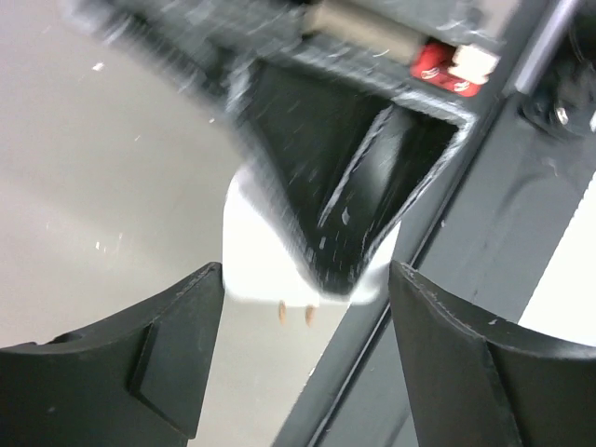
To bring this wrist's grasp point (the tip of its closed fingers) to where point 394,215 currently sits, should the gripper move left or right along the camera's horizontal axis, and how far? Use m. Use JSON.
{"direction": "right", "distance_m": 0.028}

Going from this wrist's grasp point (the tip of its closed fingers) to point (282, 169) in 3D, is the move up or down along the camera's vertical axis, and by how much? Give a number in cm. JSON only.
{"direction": "up", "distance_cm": 3.5}

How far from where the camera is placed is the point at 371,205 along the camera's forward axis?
0.116 meters

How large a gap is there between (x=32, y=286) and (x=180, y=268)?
0.127 meters

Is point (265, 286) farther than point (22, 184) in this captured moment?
No

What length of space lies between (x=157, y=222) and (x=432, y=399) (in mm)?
284

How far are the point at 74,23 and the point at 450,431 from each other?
394 mm

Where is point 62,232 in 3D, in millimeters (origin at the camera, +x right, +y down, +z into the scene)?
(-210, 7, 315)

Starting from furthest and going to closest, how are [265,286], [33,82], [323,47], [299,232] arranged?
[33,82] > [265,286] > [299,232] > [323,47]

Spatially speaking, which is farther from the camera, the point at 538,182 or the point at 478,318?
the point at 538,182

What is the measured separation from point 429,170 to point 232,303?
0.263 metres

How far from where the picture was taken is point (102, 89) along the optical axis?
0.315 metres

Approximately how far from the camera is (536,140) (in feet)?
1.156

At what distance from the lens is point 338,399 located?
0.348 m

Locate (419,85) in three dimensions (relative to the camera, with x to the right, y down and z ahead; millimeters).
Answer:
(28, -33, 86)

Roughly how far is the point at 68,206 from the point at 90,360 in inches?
12.11

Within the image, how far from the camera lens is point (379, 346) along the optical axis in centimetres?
34.3

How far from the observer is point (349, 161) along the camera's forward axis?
0.106 metres

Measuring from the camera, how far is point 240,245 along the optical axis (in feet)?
0.437

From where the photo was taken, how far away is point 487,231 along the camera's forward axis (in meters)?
0.350

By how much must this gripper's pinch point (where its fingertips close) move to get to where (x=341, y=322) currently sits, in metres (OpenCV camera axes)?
(0.035, 0.074, 0.194)

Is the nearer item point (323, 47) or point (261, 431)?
point (323, 47)

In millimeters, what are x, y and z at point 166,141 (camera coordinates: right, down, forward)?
(-121, -74, 322)

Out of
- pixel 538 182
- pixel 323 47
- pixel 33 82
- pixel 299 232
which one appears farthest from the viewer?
pixel 538 182

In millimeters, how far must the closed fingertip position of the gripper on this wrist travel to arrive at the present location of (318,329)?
207

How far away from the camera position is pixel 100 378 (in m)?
0.063

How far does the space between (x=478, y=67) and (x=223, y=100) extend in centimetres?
6.1
